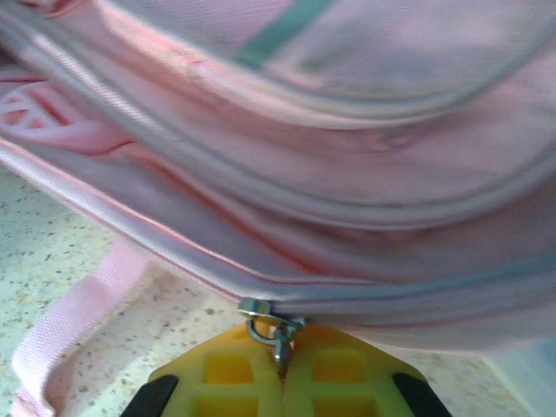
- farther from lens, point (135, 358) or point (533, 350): point (135, 358)
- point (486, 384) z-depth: 13.9 cm
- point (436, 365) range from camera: 14.5 cm
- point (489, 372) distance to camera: 14.1 cm
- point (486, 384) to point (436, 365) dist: 2.0 cm
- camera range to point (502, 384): 13.9 cm
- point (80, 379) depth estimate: 16.4 cm
